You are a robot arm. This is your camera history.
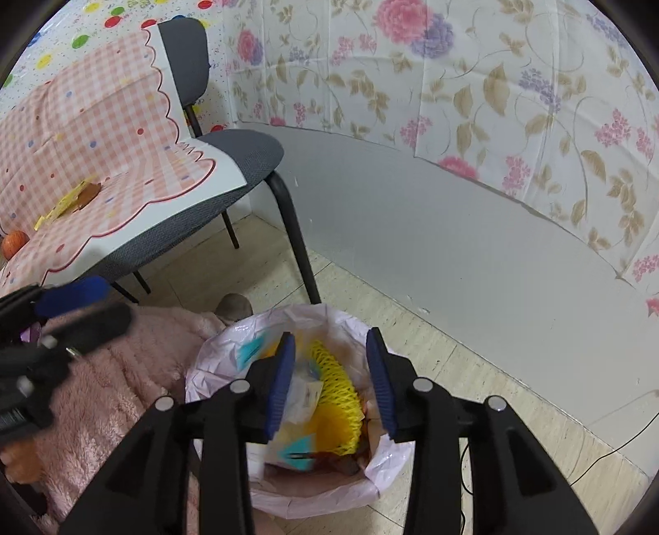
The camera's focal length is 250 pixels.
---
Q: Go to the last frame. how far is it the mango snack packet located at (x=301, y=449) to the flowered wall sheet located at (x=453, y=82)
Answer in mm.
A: 591
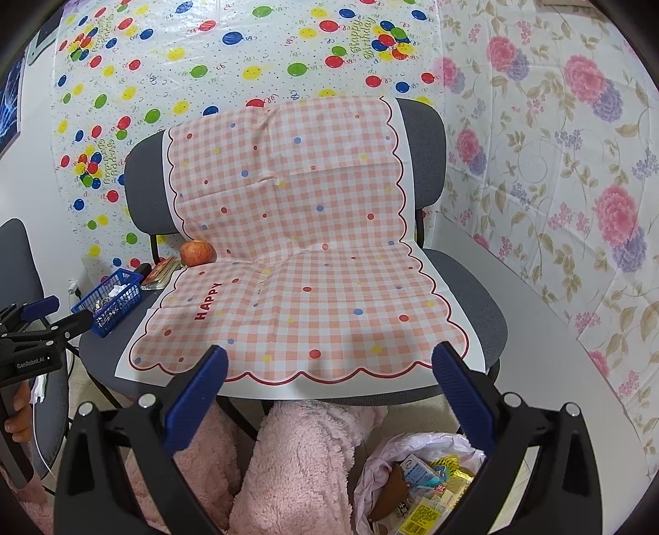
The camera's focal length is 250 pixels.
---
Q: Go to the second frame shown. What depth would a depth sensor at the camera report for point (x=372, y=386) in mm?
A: 296
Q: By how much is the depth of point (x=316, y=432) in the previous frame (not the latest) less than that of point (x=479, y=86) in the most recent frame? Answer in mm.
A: 166
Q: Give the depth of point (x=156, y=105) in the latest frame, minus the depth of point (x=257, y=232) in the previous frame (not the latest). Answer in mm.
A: -480
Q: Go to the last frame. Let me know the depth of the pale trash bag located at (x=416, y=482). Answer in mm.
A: 360
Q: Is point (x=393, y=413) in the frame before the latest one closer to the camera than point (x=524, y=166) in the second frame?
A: Yes.
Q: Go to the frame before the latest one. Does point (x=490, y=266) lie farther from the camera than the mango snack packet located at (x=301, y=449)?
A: Yes.
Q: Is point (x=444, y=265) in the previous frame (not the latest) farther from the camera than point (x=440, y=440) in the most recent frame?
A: Yes.
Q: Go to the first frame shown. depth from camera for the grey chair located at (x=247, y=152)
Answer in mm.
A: 266
